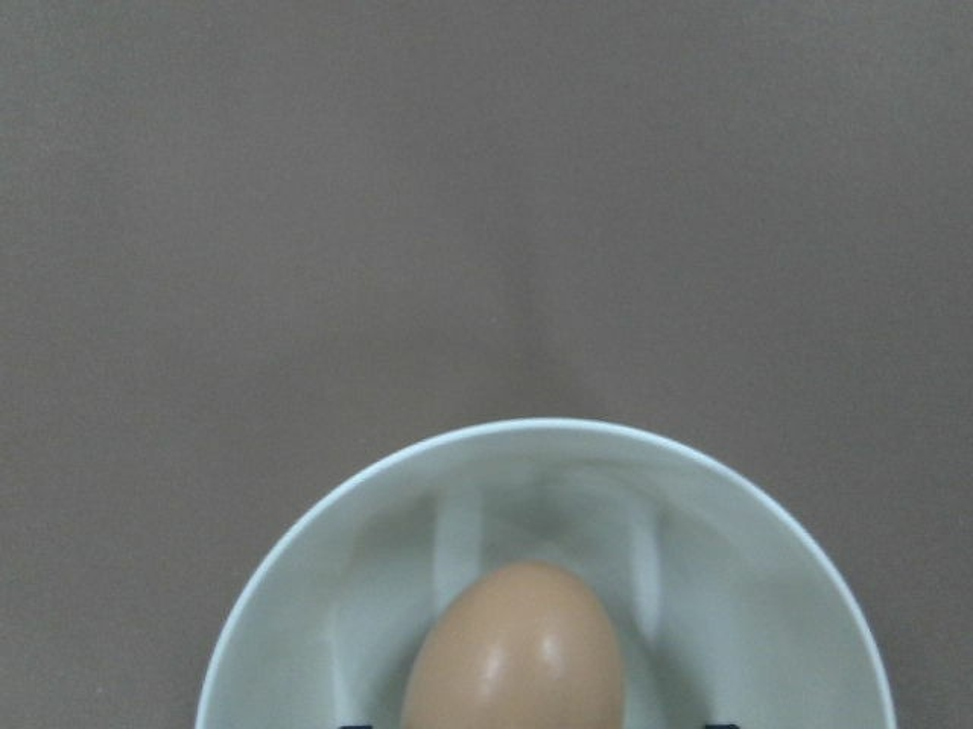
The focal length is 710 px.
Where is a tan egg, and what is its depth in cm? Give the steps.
Pixel: (516, 646)
Opposite edges: (423, 645), (618, 645)
Size in pixels = 618 - 423 = 195 px
Physical size ≈ 3.9 cm
Distance = focal length · physical size / size in pixels = 710 · 3.9 / 195 = 14.2 cm
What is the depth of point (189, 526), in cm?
16.8
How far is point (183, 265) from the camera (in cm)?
17.0
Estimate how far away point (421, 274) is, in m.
0.171
